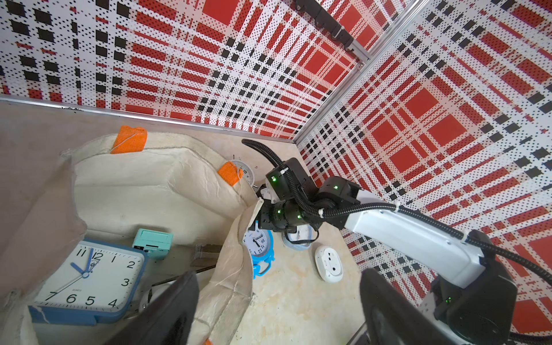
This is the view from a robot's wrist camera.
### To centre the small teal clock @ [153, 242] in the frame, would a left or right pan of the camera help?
Left

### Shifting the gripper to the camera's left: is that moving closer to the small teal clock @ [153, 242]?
Yes

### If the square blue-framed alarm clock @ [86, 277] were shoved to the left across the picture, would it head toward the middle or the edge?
The edge

